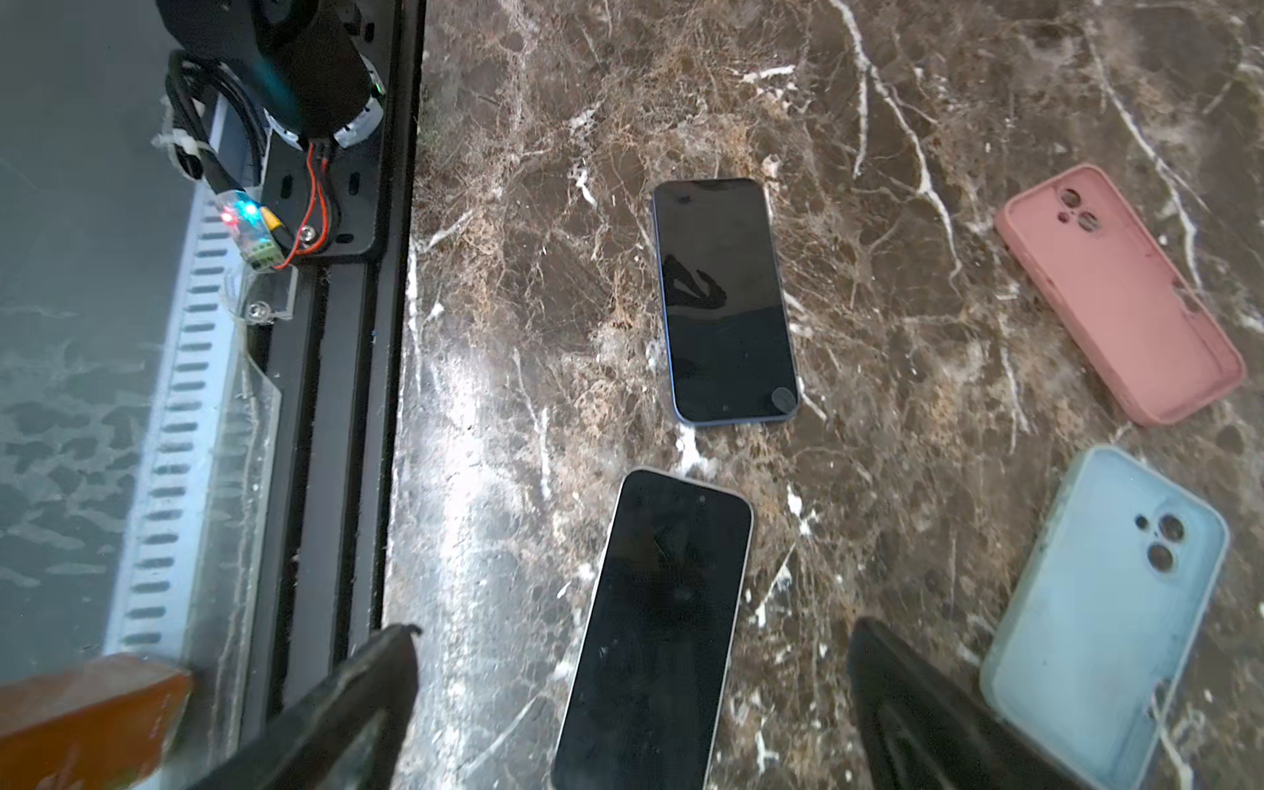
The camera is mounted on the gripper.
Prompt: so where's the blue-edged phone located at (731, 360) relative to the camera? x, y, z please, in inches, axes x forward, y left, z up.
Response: (10.1, -2.3, 0.7)

